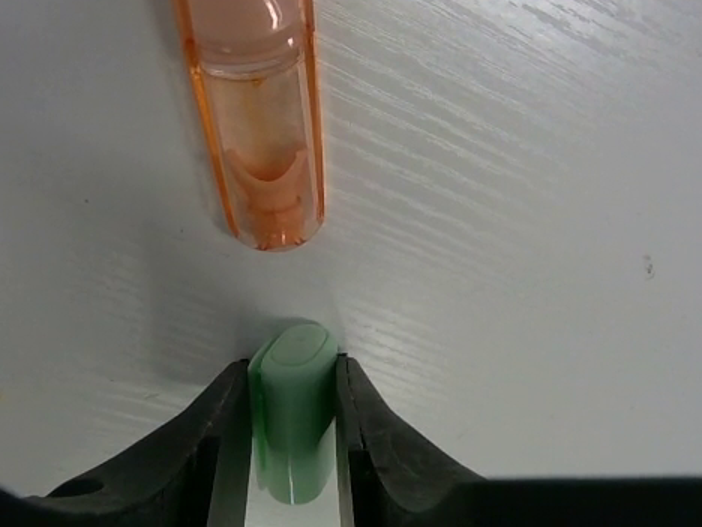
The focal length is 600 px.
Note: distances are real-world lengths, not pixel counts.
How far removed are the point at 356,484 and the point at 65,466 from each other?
11.5 cm

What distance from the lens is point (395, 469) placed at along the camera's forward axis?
7.9 centimetres

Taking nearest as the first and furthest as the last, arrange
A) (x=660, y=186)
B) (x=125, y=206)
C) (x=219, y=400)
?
(x=219, y=400) < (x=125, y=206) < (x=660, y=186)

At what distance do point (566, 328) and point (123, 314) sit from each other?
12.0 centimetres

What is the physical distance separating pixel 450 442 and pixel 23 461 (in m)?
0.12

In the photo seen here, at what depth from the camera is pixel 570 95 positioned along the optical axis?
0.467 ft

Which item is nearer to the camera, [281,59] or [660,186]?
[281,59]

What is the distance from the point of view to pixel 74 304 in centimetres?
13.7

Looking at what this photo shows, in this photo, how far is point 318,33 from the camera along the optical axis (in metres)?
0.12

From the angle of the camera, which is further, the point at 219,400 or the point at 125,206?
the point at 125,206

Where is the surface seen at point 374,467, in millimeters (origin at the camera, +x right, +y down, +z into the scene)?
(3, 28, 79)

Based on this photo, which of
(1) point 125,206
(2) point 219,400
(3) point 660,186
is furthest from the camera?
(3) point 660,186

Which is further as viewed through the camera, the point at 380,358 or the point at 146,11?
the point at 380,358

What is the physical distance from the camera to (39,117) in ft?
0.39

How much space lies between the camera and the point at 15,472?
0.15m

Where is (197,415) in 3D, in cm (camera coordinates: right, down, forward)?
(-2.7, 2.7, 10.2)

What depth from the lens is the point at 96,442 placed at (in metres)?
0.15

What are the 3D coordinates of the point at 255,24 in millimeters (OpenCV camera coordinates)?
(-18, -44, 111)

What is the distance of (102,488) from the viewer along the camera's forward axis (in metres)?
0.07

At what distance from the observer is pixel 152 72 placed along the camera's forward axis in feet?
0.40

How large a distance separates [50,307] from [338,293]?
0.229ft

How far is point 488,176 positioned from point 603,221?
3.6 cm

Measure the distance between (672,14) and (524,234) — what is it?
0.191 ft
